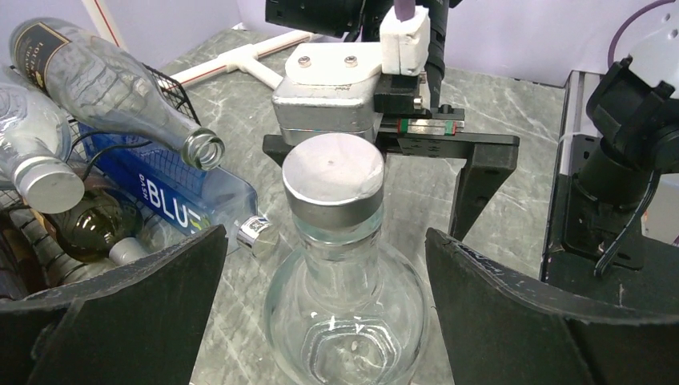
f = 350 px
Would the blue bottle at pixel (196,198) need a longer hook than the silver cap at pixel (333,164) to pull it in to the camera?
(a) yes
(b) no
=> a
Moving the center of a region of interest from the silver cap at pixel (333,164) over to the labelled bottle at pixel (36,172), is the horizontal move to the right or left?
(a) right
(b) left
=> b
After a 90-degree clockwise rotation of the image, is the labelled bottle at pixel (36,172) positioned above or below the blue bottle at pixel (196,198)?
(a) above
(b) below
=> a
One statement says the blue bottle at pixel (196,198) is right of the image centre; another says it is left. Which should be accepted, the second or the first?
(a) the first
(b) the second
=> b
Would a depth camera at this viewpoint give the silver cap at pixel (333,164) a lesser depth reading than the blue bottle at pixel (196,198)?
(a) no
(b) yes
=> b
